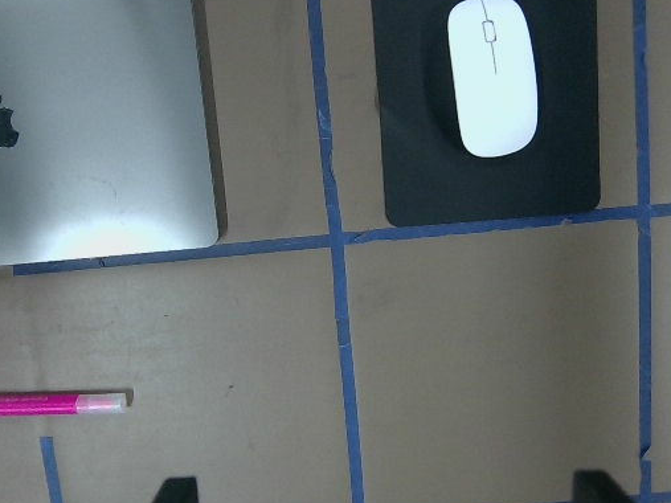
1. Depth reading at the spot at pixel 511,359?
around 491 millimetres
2. I want to know how far the spot at pixel 453,148 is from the camera.
around 468 millimetres
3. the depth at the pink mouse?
I don't see the pink mouse anywhere in the frame.
